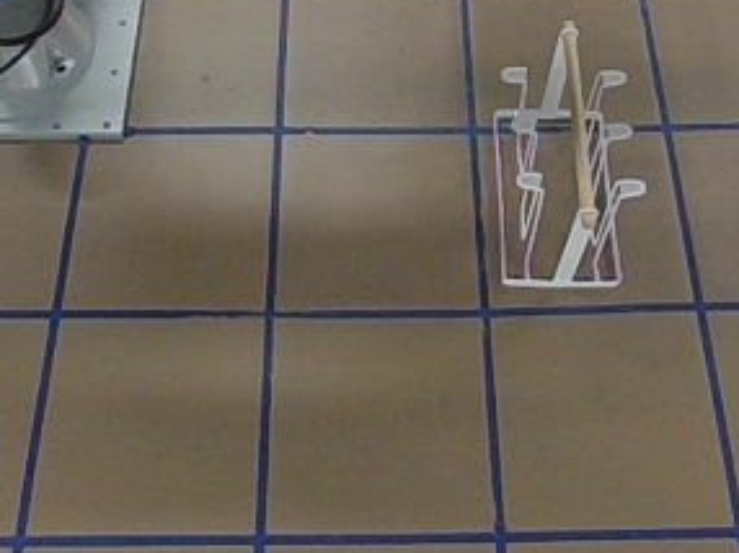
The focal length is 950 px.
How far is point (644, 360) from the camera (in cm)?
103.0
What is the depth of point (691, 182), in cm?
113.8
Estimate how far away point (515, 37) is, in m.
1.250
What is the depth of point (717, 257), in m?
1.088
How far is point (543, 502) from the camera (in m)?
0.958
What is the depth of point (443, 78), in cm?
121.9
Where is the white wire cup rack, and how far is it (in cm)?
(559, 205), 111.2 cm
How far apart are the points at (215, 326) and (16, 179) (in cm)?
31.7
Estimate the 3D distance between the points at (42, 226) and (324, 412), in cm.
40.2
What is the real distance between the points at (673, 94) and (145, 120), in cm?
66.3
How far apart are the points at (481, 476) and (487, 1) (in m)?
0.621
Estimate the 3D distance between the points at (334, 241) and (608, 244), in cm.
31.5
